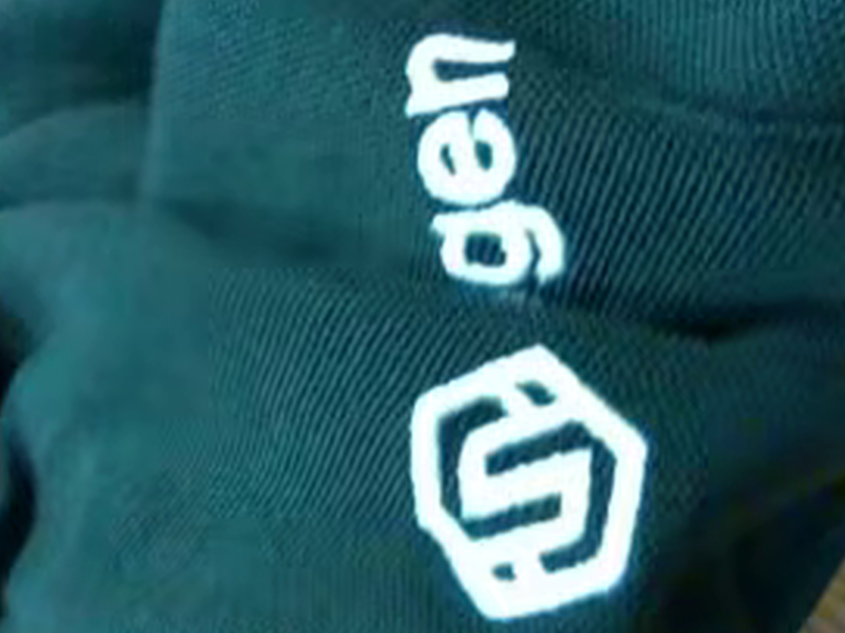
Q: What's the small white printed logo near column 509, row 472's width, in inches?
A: 0.9 inches.
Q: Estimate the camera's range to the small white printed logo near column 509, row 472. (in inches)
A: 3.6 inches.
